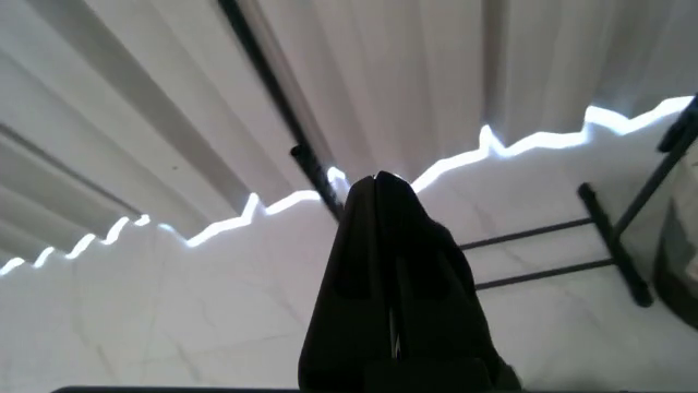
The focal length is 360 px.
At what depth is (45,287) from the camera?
1.587 meters

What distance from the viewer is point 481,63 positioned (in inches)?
39.42

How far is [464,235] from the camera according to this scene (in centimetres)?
124.1

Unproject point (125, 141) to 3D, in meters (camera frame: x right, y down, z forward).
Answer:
(-0.673, -0.179, 1.076)

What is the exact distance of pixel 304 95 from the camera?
103.5 centimetres

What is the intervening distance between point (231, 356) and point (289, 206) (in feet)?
1.932

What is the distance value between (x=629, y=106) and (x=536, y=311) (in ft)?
2.518

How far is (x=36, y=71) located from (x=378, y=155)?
977 millimetres

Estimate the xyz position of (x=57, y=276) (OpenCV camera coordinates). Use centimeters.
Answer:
(-131.3, 34.9, 159.7)

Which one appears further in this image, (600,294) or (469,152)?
(469,152)

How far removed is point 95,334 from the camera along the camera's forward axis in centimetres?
143.2

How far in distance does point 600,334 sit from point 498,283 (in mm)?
295

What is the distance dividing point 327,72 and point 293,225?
658 mm

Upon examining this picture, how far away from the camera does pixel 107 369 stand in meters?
1.352

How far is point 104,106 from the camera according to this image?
968mm

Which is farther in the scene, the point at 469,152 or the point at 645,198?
the point at 469,152

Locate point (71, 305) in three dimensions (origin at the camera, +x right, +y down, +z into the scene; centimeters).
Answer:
(-118.5, 45.4, 151.7)

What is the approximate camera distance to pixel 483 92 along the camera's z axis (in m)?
1.093

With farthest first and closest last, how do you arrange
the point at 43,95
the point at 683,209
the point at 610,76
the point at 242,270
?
the point at 242,270
the point at 610,76
the point at 43,95
the point at 683,209

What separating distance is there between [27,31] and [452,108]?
1.102 metres

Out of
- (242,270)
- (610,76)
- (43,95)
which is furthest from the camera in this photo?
(242,270)

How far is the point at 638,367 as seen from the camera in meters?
0.951

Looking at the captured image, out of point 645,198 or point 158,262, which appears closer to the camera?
point 645,198
